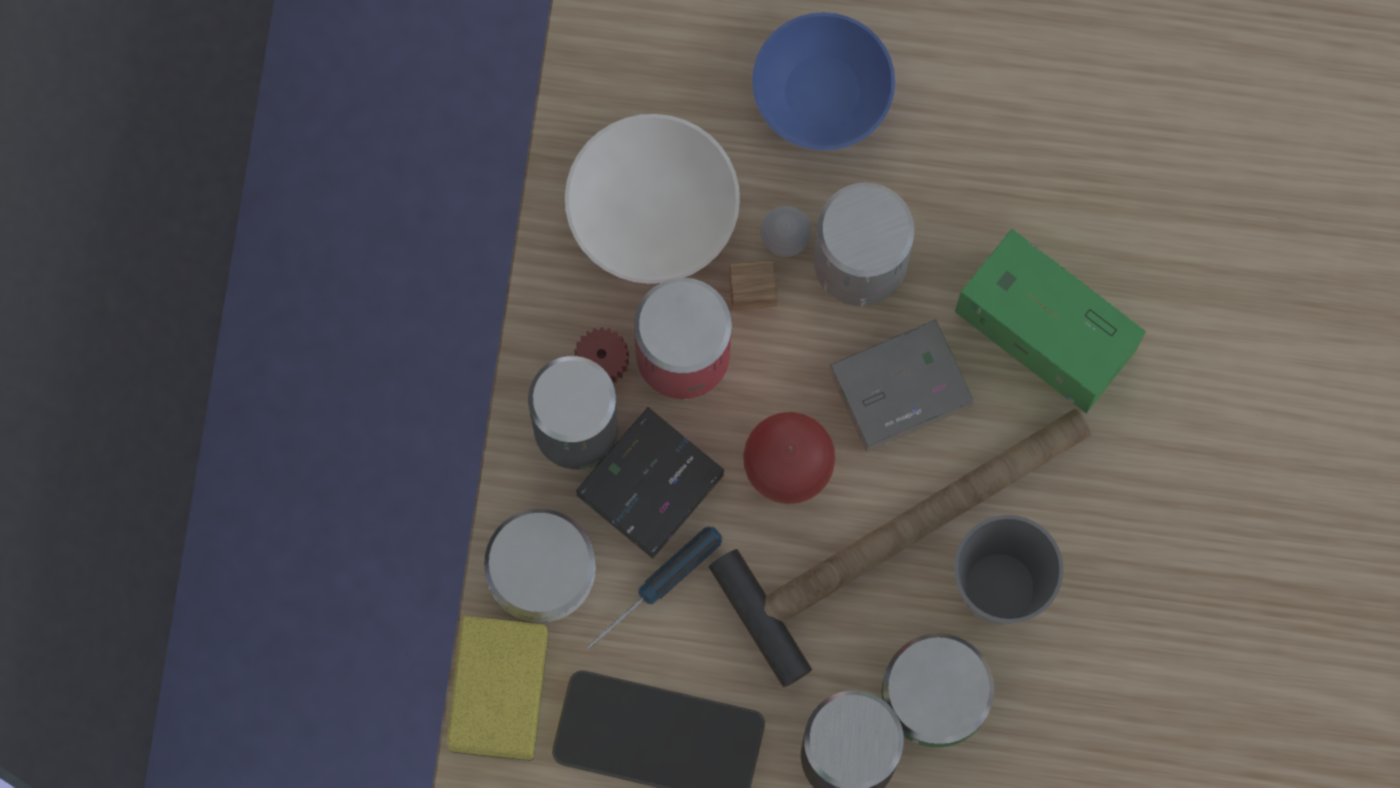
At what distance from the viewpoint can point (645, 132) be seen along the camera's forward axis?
10.563 feet

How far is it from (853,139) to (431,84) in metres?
1.102

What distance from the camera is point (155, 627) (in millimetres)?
4011

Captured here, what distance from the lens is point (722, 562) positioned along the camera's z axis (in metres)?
3.143

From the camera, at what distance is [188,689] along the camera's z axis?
13.453 feet

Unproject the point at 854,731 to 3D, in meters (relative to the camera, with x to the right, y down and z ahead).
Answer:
(0.115, 0.251, 3.033)

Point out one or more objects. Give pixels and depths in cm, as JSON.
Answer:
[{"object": "ball", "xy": [785, 231], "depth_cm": 318.2}]

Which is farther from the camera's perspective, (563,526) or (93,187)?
(93,187)

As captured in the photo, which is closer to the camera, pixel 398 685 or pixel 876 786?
pixel 876 786

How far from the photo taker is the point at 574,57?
3.250 metres

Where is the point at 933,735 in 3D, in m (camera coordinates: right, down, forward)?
(0.178, 0.260, 3.108)

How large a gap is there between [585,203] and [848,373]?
0.249 m

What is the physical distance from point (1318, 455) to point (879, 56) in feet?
1.528

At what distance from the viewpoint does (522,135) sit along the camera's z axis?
421.6 cm

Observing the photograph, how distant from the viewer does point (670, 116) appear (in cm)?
320.8

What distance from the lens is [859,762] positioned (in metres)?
3.028

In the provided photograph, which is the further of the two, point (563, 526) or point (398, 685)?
point (398, 685)

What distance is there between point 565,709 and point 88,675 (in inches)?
26.77
